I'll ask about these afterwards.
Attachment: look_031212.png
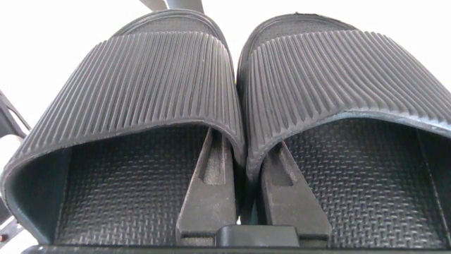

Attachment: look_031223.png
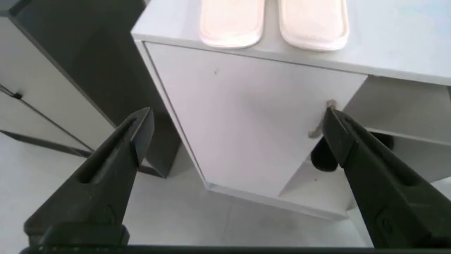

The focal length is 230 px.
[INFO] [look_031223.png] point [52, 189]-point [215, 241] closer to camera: Point [215, 241]
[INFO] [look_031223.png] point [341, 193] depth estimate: 74 cm
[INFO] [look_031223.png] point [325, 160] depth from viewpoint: 58 cm
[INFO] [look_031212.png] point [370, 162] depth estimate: 11 cm
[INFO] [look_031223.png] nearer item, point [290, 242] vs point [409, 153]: Point [409, 153]
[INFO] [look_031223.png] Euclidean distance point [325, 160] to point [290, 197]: 23 cm
